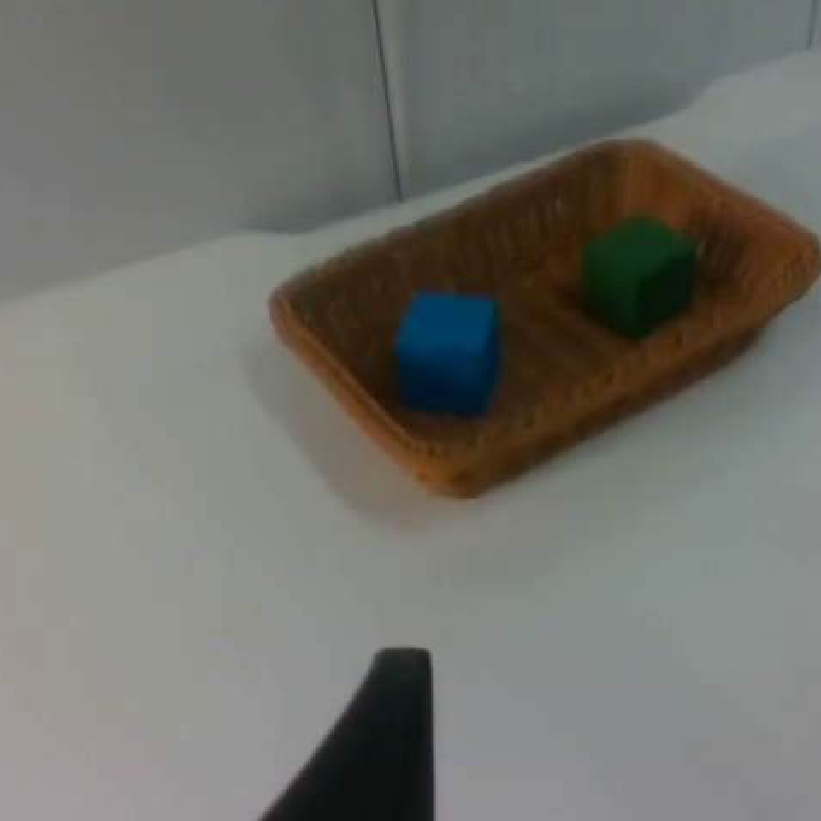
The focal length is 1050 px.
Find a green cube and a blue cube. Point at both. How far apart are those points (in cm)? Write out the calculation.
Green cube: pixel (642, 264), depth ~ 61.8 cm
Blue cube: pixel (447, 337), depth ~ 58.0 cm
Gap in the image plane ~ 12.3 cm
Depth gap = 61.8 - 58.0 = 3.8 cm
Total distance = sqrt(gap in the image plane**2 + depth gap**2) = sqrt(12.3**2 + 3.8**2) = 12.9 cm
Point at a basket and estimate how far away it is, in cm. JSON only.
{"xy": [508, 243], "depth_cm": 69.1}
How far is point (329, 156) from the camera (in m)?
0.780
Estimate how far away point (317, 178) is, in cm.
78.7
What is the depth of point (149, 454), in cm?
61.5
